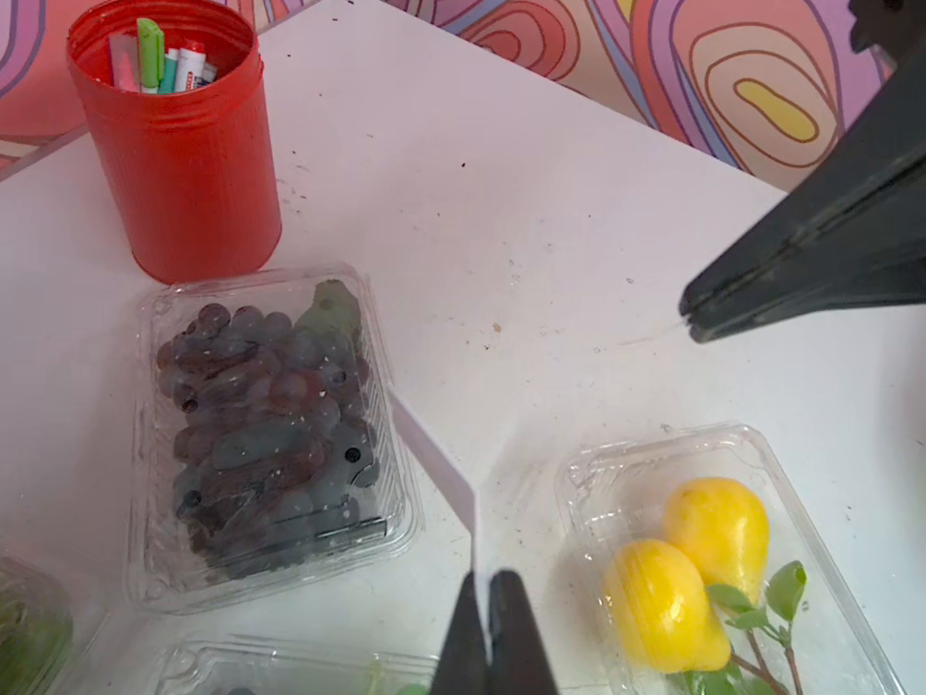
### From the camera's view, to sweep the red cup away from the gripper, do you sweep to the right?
no

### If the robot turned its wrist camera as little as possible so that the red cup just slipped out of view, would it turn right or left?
right

